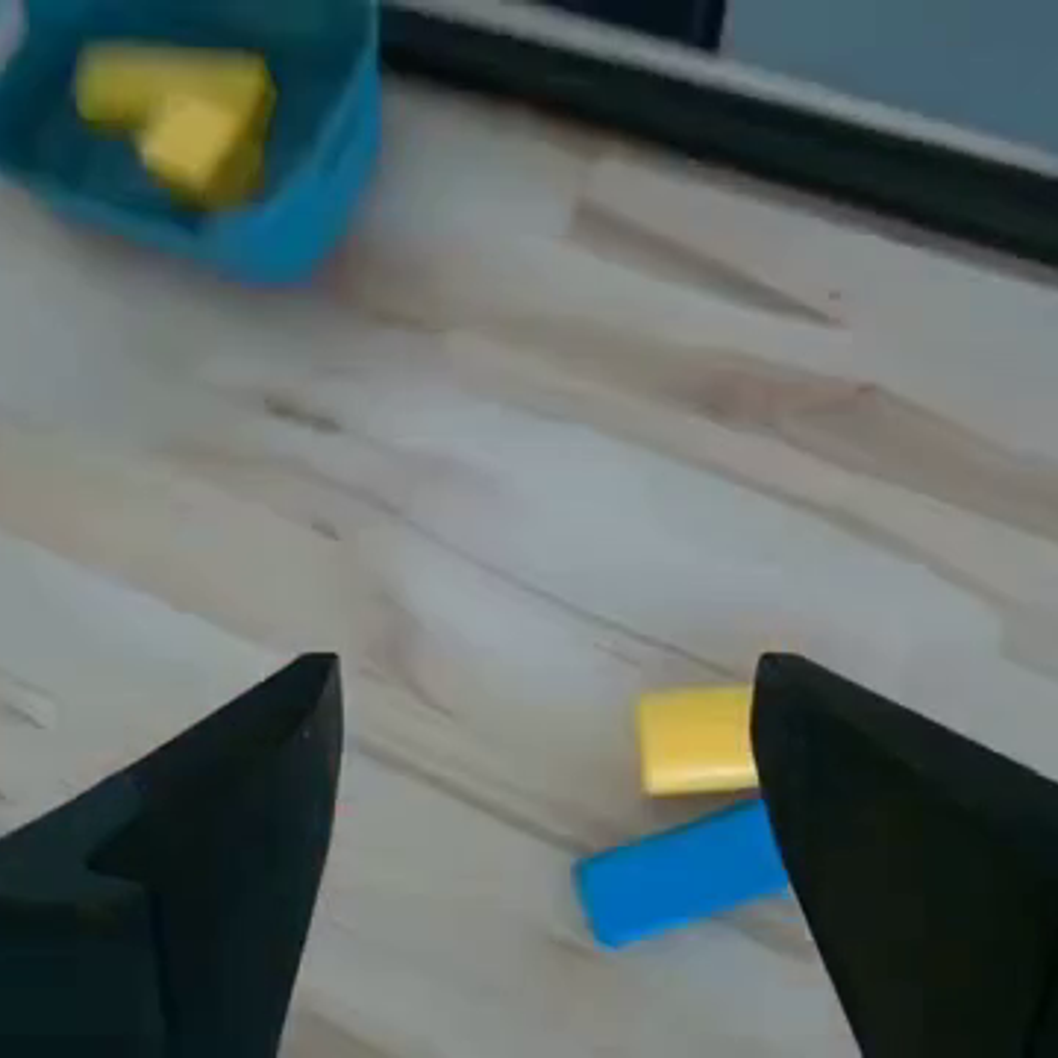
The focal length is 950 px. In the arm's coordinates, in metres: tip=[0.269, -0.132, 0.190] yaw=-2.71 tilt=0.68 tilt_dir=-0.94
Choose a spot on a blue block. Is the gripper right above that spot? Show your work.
Blue block: at (692, 871)
Going straight down, the gripper lands at: (600, 785)
Offset right in the image ≈ 0.026 m
Offset up in the image ≈ -0.025 m
Image right, in the arm's axes = (cos(yaw), sin(yaw)) = (cos(-2.71), sin(-2.71)) = (-0.908, -0.418)
Image up, in the arm's axes = (-sin(yaw), cos(yaw)) = (0.418, -0.908)
Move = offset right × image right + offset up × image up = 0.026 × (-0.908, -0.418) + (-0.025) × (0.418, -0.908) = (-0.034, 0.012) m
Goal = tip + move = (0.269, -0.132) + (-0.034, 0.012) = (0.235, -0.120) m
Distance to move = √((-0.034)² + 0.012²) = 0.036 m
Lined up (within 0.02 m)? 0.036 ≥ 0.02, so no
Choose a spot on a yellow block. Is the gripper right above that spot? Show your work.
Yellow block: at (692, 718)
Going straight down, the gripper lands at: (600, 785)
Offset right in the image ≈ 0.028 m
Offset up in the image ≈ 0.018 m
Image right, in the arm's axes = (cos(yaw), sin(yaw)) = (cos(-2.71), sin(-2.71)) = (-0.908, -0.418)
Image up, in the arm's axes = (-sin(yaw), cos(yaw)) = (0.418, -0.908)
Move = offset right × image right + offset up × image up = 0.028 × (-0.908, -0.418) + 0.018 × (0.418, -0.908) = (-0.018, -0.028) m
Goal = tip + move = (0.269, -0.132) + (-0.018, -0.028) = (0.251, -0.160) m
Distance to move = √((-0.018)² + (-0.028)²) = 0.033 m
Lined up (within 0.02 m)? 0.033 ≥ 0.02, so no
